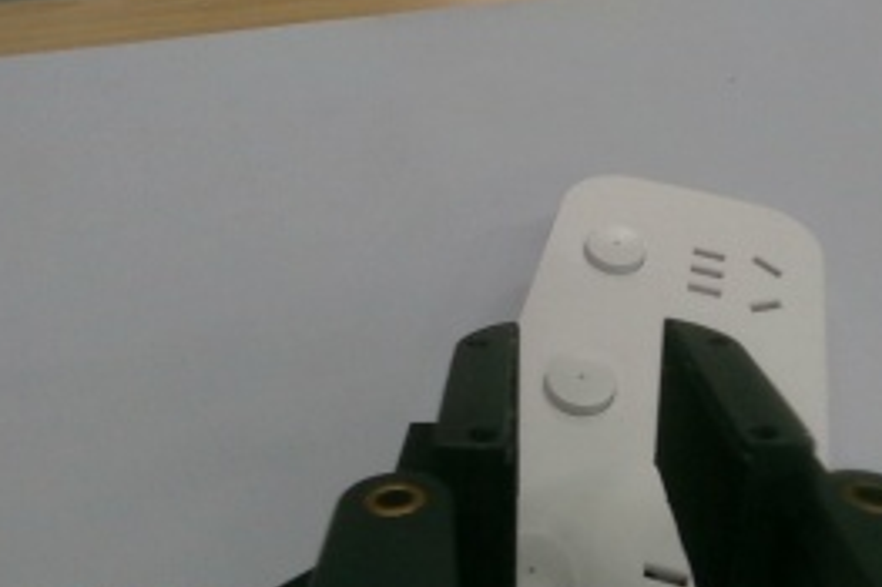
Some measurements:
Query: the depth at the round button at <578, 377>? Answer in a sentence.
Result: The picture puts the round button at <578, 377> at a depth of 15 cm.
